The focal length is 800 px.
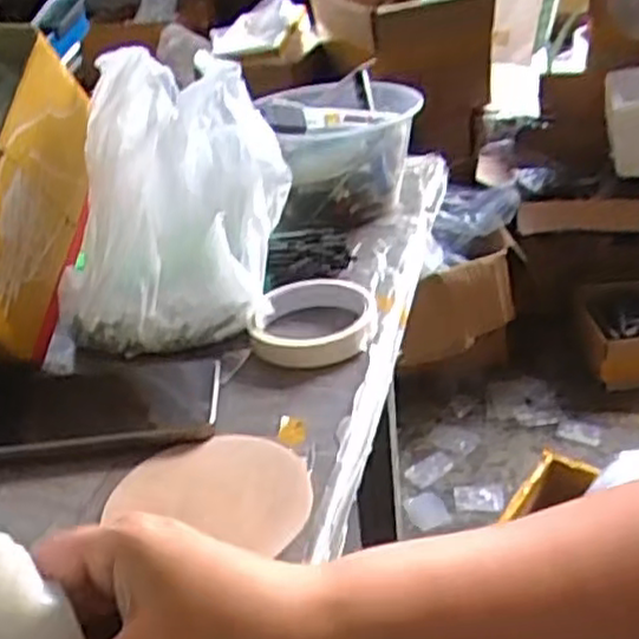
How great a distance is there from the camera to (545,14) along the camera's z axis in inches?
74.45

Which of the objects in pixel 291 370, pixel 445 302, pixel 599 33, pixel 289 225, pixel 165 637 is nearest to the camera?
pixel 165 637

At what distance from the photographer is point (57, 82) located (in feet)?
1.75

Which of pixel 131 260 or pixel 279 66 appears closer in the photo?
pixel 131 260

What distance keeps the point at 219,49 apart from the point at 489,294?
0.77 meters

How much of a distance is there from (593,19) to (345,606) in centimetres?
164.4

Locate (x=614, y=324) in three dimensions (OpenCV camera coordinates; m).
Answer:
(0.580, 0.009, 1.572)

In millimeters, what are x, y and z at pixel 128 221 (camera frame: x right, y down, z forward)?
(-130, -67, 540)

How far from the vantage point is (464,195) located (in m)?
1.56

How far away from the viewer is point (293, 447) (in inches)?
17.40

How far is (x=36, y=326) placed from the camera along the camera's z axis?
54.1 centimetres

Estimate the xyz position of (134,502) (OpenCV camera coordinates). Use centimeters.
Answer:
(-9.7, 9.5, 41.4)

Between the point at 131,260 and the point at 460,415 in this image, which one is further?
the point at 460,415

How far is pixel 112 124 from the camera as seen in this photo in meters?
0.52

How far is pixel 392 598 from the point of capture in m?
0.30

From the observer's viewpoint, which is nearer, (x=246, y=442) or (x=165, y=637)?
(x=165, y=637)

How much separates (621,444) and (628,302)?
0.29 m

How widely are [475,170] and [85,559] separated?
4.620 feet

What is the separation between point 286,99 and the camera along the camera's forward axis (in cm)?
65.7

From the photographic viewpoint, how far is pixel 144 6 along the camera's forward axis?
1.96m

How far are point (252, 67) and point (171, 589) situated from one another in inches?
55.81

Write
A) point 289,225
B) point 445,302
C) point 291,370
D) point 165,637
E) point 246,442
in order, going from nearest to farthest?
point 165,637 → point 246,442 → point 291,370 → point 289,225 → point 445,302

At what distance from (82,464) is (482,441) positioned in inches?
45.54
